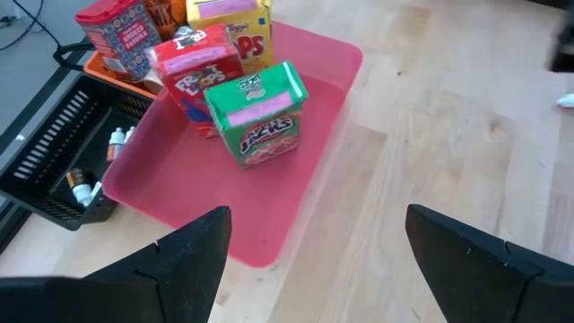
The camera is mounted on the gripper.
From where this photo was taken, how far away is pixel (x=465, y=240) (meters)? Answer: Pixel (x=465, y=240) sits about 0.075 m away.
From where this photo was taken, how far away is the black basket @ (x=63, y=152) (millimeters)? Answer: Roughly 341 mm from the viewpoint.
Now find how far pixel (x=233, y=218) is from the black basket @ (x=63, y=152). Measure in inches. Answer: Somewhere around 8.6 in.
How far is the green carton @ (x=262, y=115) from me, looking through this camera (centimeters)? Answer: It's roughly 23.7 cm from the lens.
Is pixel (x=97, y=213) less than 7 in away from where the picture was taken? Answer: no
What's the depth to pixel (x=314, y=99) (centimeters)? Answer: About 37.3 cm.
